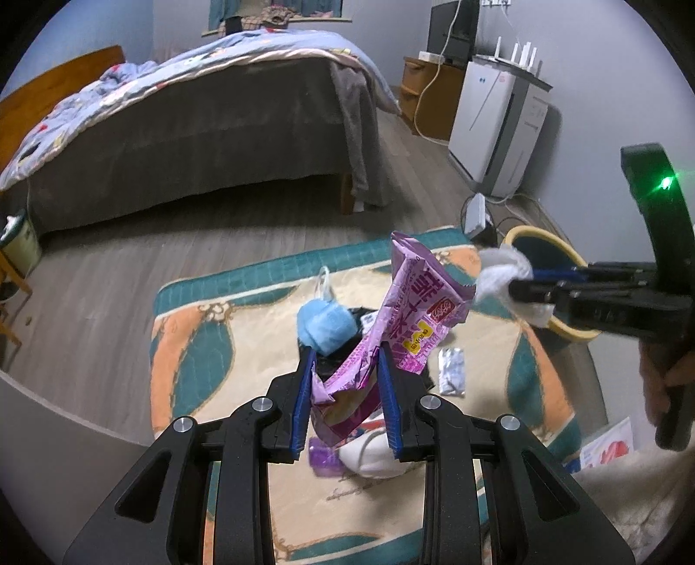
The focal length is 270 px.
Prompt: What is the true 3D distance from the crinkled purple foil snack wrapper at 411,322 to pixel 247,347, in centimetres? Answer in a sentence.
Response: The distance from the crinkled purple foil snack wrapper at 411,322 to pixel 247,347 is 22.7 centimetres.

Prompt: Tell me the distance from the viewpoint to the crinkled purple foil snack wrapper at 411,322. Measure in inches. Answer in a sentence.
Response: The camera is separated from the crinkled purple foil snack wrapper at 411,322 by 5.3 inches.

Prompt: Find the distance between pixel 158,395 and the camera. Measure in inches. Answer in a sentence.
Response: In this image, the depth of pixel 158,395 is roughly 9.4 inches.

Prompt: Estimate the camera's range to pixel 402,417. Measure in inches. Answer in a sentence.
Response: The estimated depth of pixel 402,417 from the camera is 2.8 inches.

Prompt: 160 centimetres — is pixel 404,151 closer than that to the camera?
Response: Yes.

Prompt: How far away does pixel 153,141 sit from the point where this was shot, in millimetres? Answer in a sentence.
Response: Seen from the camera, pixel 153,141 lies at a depth of 545 millimetres.

